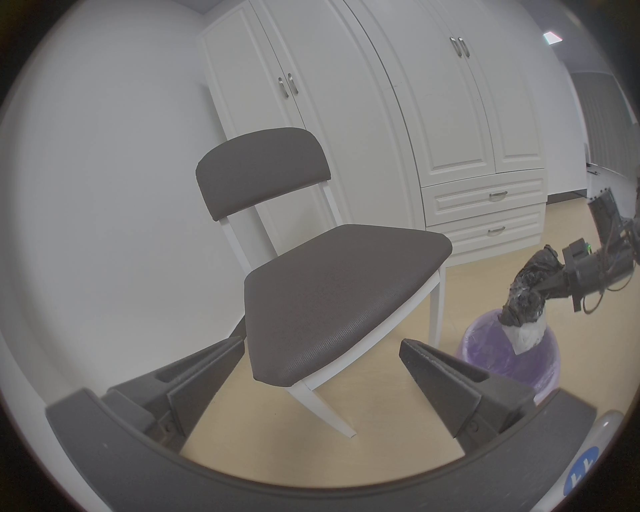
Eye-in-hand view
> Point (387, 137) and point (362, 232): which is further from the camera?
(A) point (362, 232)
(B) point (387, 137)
(B)
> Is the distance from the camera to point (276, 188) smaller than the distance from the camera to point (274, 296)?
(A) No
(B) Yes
(A)
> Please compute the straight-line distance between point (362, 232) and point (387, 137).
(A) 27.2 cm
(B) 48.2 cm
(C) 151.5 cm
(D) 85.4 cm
(B)
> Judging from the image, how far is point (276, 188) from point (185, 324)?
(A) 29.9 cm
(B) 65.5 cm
(B)
